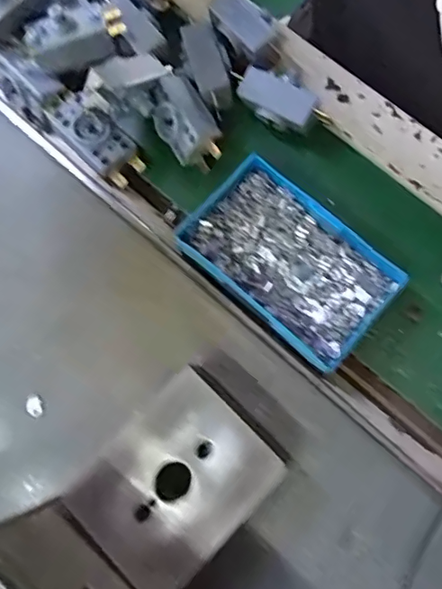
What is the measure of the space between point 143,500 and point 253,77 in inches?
9.36

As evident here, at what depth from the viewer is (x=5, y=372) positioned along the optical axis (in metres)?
0.29

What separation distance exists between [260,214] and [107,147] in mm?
99

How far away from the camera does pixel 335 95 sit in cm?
31.8

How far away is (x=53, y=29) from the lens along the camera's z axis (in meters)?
0.31

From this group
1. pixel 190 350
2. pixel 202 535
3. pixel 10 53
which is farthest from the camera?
pixel 10 53

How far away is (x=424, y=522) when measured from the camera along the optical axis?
0.756 feet

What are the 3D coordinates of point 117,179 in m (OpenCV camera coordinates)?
(-0.061, -0.071, 0.324)

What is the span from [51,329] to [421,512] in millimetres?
206

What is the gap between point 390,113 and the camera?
0.31 meters

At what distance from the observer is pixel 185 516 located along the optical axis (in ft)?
0.78

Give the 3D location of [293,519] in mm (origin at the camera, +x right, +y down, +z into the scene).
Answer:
(38, 110, 258)

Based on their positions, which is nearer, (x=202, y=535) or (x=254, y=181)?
(x=202, y=535)

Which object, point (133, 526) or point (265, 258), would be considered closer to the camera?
point (133, 526)

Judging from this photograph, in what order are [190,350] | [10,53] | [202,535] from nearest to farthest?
[202,535]
[190,350]
[10,53]

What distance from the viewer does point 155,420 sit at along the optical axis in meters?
0.25

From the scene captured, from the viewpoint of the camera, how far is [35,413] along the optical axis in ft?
0.92

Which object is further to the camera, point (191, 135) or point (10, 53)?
point (10, 53)

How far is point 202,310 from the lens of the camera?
0.28 m

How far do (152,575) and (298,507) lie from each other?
0.239 ft

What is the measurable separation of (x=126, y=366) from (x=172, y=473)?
63 millimetres

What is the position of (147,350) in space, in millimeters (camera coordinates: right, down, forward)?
(-36, 28, 280)
